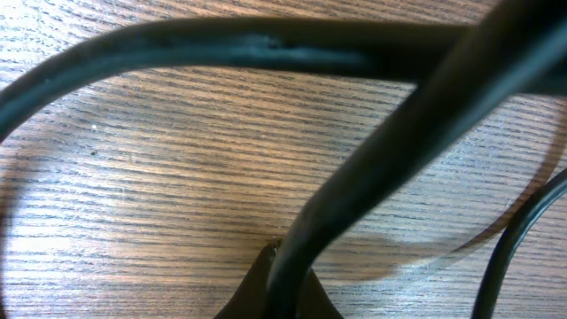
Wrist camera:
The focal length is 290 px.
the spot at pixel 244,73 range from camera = 0.077 m.
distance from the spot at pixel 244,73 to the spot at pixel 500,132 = 0.088 m.
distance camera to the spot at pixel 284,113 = 0.083 m.
